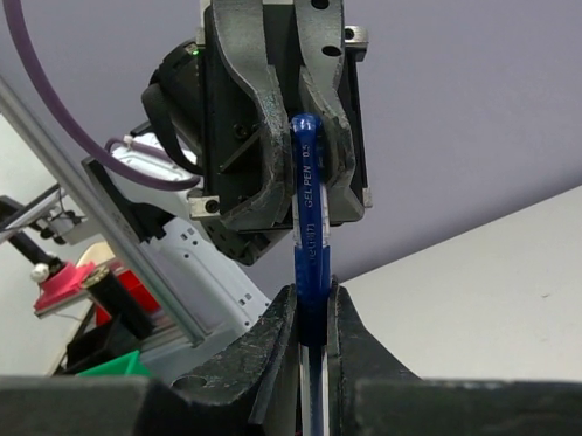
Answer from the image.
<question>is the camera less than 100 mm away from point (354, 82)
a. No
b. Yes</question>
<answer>a. No</answer>
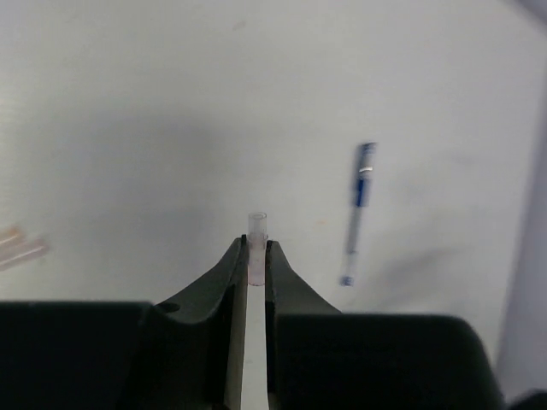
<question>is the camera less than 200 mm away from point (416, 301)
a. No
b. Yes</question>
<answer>a. No</answer>
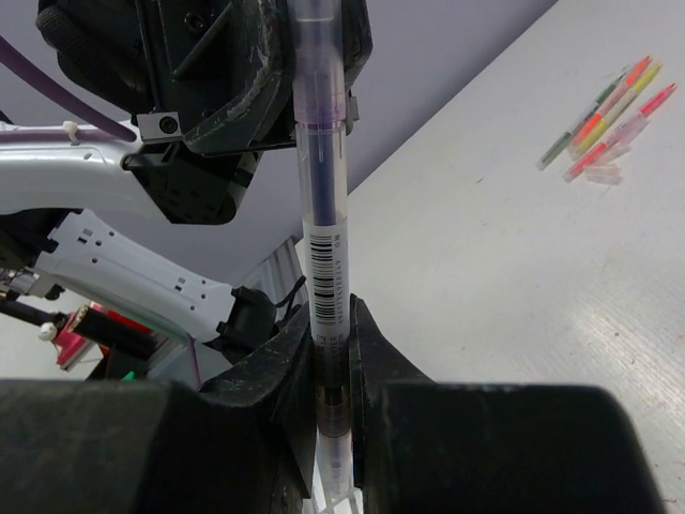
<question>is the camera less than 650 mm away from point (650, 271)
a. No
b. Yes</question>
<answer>b. Yes</answer>
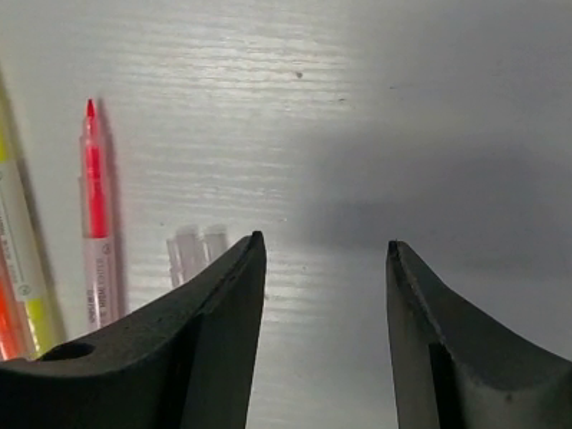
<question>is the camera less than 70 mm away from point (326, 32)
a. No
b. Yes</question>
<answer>a. No</answer>
